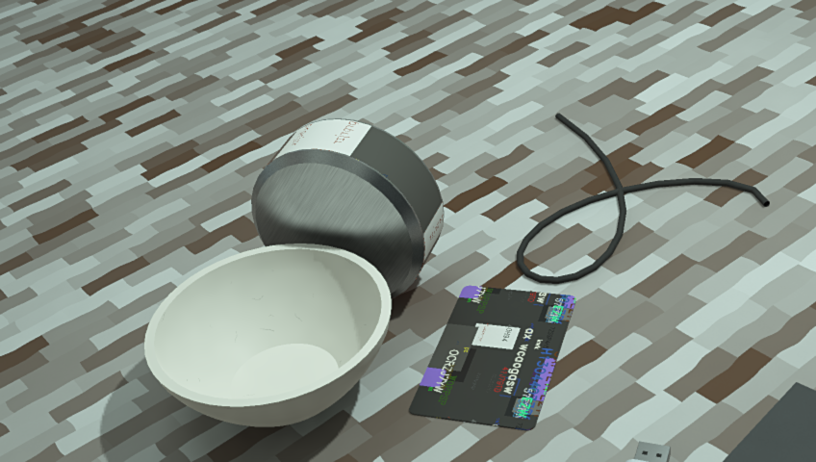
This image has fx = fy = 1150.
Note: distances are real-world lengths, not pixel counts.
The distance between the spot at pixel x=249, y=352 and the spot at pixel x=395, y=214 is 92 millimetres.
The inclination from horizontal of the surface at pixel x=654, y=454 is 0 deg.
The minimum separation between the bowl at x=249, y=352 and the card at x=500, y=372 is 24 millimetres.
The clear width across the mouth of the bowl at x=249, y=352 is 96 millimetres.
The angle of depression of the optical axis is 35 deg.
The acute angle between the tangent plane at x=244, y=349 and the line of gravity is 45 deg.
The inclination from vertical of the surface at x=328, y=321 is 42 deg.
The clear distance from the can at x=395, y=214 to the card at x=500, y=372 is 22 millimetres.
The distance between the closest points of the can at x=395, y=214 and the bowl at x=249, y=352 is 5 millimetres.
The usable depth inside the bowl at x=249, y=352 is 35 millimetres.
